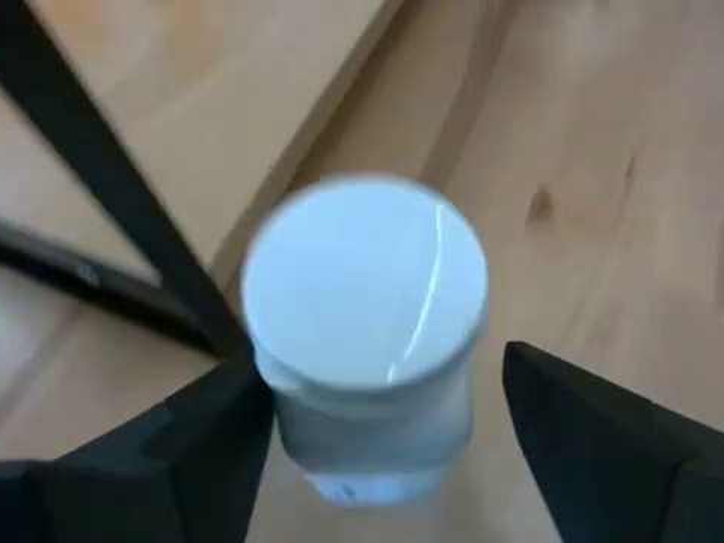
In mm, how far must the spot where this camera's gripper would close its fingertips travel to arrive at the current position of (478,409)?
54

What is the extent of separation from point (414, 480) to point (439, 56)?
20.4 cm

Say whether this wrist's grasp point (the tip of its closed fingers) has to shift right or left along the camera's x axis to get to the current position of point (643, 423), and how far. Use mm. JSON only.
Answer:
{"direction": "right", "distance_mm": 32}

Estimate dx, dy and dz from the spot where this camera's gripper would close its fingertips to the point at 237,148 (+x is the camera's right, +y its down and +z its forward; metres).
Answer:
(-0.045, -0.058, 0.040)

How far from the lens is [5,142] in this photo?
15.7 centimetres

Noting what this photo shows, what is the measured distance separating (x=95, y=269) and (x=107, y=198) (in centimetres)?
6.5

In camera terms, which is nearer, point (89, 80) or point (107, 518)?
point (107, 518)

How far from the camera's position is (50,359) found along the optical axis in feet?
0.540

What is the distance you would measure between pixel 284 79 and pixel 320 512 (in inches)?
5.38

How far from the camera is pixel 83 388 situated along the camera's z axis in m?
0.159

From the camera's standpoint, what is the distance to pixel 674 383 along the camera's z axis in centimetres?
15.0

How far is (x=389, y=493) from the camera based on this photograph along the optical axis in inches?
3.78

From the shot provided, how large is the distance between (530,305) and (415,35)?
0.507 feet

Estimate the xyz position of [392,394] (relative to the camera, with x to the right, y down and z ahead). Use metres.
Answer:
(0.004, 0.017, 0.067)

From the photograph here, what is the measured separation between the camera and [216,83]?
0.165 meters

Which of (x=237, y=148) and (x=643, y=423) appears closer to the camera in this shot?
(x=643, y=423)

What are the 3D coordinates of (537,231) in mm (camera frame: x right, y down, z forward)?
(64, -15, 181)

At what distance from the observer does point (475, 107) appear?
0.710 ft

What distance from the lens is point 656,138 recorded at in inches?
7.92

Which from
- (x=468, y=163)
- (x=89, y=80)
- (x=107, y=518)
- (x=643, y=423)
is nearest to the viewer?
(x=107, y=518)

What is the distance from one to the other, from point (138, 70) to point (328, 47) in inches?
2.69

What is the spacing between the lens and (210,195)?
141 mm

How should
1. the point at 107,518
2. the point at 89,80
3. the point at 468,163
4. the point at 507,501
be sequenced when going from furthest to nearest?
the point at 468,163 → the point at 89,80 → the point at 507,501 → the point at 107,518

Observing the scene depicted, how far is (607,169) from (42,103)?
0.627 feet

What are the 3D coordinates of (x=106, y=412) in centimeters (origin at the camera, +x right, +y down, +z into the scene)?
(-8.3, 4.6, 15.4)

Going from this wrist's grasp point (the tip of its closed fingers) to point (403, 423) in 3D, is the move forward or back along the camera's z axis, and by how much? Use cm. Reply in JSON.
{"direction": "back", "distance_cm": 3.2}
